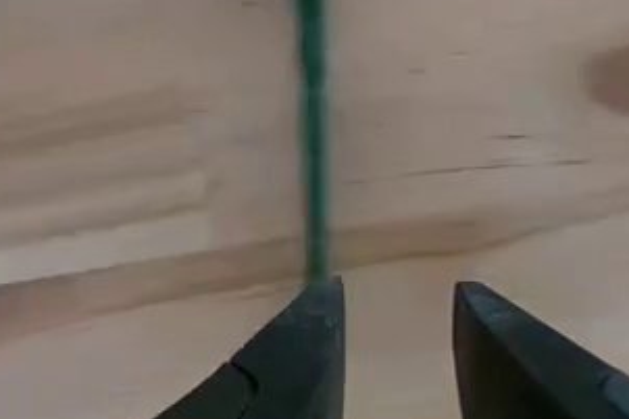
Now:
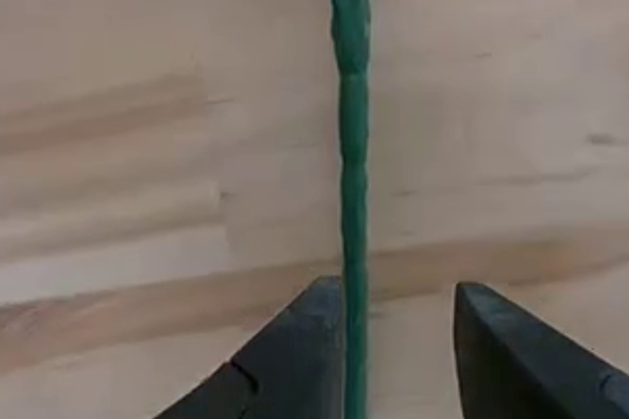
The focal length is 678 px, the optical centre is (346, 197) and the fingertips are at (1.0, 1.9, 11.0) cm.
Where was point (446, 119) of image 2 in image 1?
[388, 122]
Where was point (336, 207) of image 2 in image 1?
[300, 195]
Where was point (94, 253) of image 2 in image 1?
[97, 236]
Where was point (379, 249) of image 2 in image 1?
[335, 229]
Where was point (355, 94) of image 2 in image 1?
[317, 100]
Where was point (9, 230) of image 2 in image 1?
[22, 217]
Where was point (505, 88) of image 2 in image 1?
[434, 97]
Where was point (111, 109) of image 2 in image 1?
[107, 116]
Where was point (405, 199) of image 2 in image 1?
[355, 187]
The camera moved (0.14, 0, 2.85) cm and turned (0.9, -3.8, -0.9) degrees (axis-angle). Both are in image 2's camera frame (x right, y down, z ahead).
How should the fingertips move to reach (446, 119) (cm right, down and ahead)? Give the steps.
In image 1: (388, 122)
Lens distortion: small
Corrected for the turn = (388, 122) rotated by (-0.9, 3.8, 0.9) degrees = (434, 133)
Parallax in y = 133 - 119 = 14 px
Pixels from centre = 133 - 197 = -64 px
Depth = (focal length · move down - pixels from centre · move ahead) / parallax = (678 · 0 - (-64) · 2.85) / 14 = (0 - (-182.4)) / 14 = 182.4 / 14 = 13.0 cm
Right of the camera = (x - centre x) · depth / focal length = (446 - 346) · 13.0 / 678 = 1.9 cm
Down from the camera = (y - centre y) · depth / focal length = (119 - 197) · 13.0 / 678 = -1.5 cm
From the fingertips = (right, down, depth) - fingertips = (1.9, -1.5, 13.0) - (1.0, 1.9, 11.0) = (0.9, -3.4, 2.0) cm
Between the fingers? no
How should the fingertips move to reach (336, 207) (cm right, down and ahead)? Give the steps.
In image 1: (300, 195)
Lens distortion: small
Corrected for the turn = (300, 195) rotated by (-0.9, 3.8, 0.9) degrees = (345, 205)
Parallax in x = 345 - 336 = 9 px, too small to triangulate
Depth by eye ≈ 12.7 cm
Right of the camera = (x - centre x) · depth / focal length = (336 - 346) · 12.7 / 678 = -0.2 cm
Down from the camera = (y - centre y) · depth / focal length = (207 - 197) · 12.7 / 678 = 0.2 cm
From the fingertips = (right, down, depth) - fingertips = (-0.2, 0.2, 12.7) - (1.0, 1.9, 11.0) = (-1.2, -1.7, 1.7) cm
Between the fingers? no
